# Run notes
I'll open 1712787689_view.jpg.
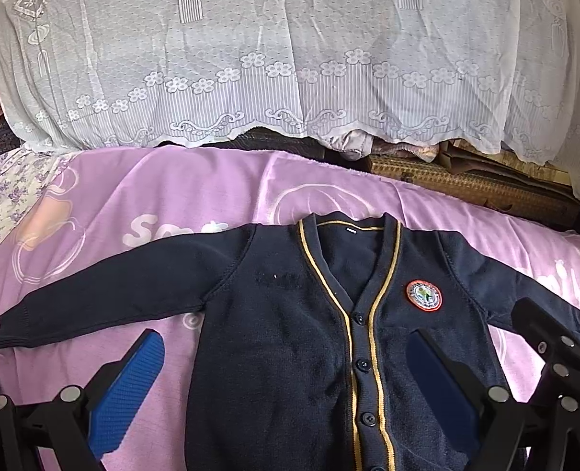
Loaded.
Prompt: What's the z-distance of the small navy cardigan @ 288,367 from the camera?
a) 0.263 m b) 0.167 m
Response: a) 0.263 m

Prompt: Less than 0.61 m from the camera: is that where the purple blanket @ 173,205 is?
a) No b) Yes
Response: b) Yes

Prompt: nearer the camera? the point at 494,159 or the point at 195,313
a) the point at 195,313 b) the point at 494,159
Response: a) the point at 195,313

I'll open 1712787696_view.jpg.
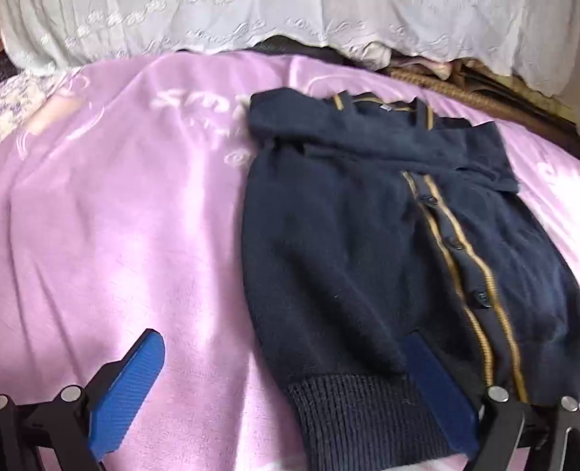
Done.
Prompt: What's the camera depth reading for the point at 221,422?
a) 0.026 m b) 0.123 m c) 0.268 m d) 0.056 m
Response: b) 0.123 m

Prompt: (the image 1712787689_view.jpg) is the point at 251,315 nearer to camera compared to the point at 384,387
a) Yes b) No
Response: b) No

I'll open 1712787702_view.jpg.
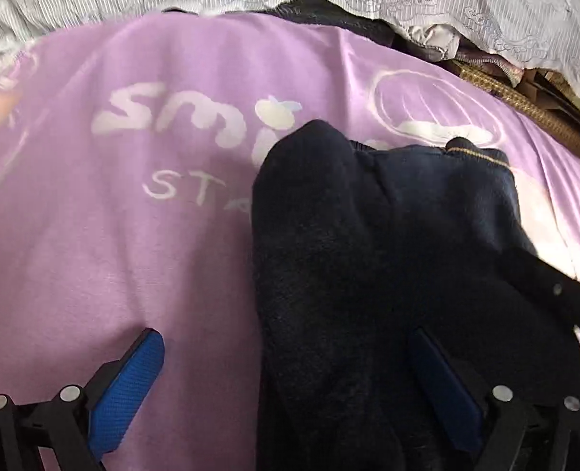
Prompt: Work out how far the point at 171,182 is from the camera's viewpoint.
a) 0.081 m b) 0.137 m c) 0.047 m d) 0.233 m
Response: b) 0.137 m

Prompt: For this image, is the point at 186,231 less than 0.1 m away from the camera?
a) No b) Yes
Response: a) No

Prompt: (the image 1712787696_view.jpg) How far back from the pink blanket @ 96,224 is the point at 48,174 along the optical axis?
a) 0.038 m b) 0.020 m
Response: a) 0.038 m

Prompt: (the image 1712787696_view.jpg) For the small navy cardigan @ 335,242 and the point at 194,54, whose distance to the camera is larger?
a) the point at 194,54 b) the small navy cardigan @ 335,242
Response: a) the point at 194,54

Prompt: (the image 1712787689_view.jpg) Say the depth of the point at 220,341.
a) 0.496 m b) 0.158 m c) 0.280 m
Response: c) 0.280 m

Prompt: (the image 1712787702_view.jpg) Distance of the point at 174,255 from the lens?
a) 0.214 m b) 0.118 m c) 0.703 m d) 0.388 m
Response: b) 0.118 m

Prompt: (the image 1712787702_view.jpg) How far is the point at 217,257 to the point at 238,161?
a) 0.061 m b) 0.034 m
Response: a) 0.061 m

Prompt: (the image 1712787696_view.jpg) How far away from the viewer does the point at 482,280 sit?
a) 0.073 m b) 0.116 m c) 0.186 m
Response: c) 0.186 m

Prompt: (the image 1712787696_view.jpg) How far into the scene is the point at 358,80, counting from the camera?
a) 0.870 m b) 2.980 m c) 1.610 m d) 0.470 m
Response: d) 0.470 m

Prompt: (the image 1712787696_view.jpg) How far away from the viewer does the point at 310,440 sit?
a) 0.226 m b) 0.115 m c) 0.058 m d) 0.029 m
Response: b) 0.115 m

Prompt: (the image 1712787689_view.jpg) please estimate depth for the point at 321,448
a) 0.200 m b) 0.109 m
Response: a) 0.200 m

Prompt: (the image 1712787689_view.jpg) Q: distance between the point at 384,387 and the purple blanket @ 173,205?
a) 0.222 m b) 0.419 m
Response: b) 0.419 m

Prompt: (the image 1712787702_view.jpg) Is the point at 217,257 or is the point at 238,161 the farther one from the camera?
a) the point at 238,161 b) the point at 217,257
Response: a) the point at 238,161

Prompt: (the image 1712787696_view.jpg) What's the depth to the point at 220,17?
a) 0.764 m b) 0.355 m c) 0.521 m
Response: c) 0.521 m

